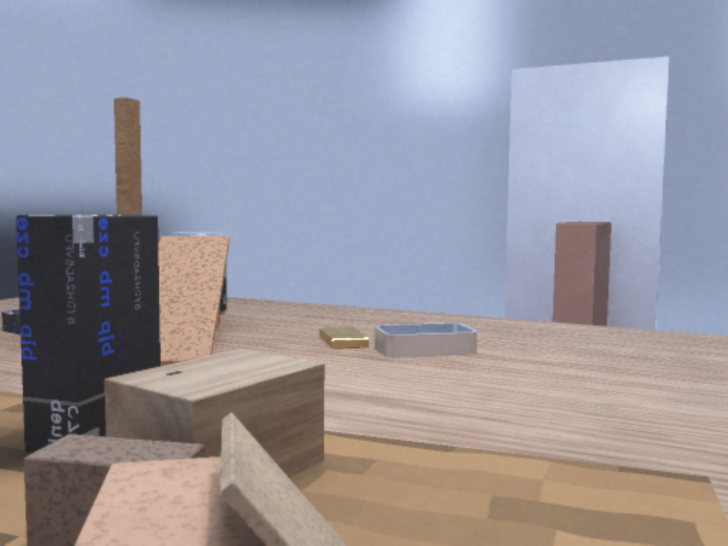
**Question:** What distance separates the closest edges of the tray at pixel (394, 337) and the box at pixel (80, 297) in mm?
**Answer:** 259

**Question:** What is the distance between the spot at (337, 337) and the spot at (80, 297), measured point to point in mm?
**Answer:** 356

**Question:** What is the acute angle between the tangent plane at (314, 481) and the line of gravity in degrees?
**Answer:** 90

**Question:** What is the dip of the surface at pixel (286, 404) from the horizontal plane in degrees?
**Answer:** 90

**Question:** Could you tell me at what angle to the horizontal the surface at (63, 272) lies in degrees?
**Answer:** 90

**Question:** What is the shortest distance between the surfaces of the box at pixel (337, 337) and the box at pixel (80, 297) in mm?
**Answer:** 261

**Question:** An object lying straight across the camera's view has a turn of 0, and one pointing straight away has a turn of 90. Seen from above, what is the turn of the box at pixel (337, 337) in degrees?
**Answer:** 75

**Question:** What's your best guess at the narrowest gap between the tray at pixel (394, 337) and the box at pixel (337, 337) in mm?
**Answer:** 6

